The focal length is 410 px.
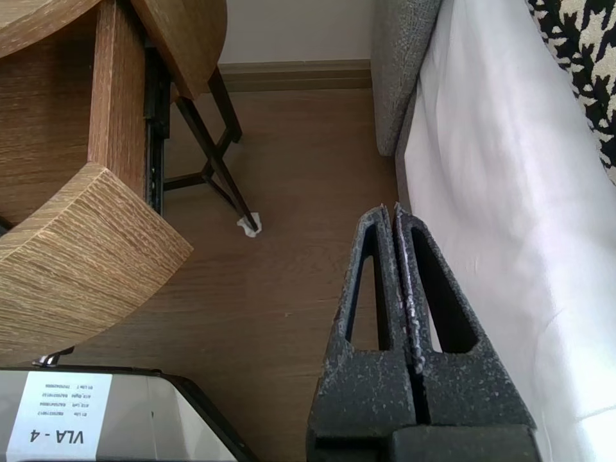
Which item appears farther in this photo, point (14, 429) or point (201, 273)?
point (201, 273)

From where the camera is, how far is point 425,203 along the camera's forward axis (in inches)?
13.98

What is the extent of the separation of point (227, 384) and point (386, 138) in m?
0.518

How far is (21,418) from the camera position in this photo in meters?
0.516

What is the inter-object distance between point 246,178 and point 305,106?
25.1cm

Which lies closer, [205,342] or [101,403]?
[101,403]

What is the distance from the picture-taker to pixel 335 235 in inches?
33.86

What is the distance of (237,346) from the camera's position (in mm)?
790

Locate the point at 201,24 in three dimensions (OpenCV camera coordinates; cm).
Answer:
(-8.0, -15.5, 31.9)

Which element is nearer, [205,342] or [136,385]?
[136,385]

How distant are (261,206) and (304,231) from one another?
0.112 meters

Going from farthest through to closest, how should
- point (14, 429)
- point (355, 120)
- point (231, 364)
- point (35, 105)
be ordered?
point (355, 120) > point (231, 364) > point (14, 429) > point (35, 105)

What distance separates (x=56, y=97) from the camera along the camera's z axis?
36.1 centimetres

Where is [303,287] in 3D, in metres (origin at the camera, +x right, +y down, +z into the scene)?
(-0.006, 0.112, 0.821)

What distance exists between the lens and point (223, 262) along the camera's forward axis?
2.808ft

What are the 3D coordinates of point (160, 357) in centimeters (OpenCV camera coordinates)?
(-27.2, 23.5, 79.3)

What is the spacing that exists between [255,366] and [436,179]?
1.861ft

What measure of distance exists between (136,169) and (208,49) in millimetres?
131

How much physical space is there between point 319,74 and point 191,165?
0.389 m

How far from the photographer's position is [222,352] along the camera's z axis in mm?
788

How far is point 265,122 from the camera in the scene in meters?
1.019

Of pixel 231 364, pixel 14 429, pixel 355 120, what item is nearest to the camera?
pixel 14 429

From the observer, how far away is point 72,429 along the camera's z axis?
504 millimetres
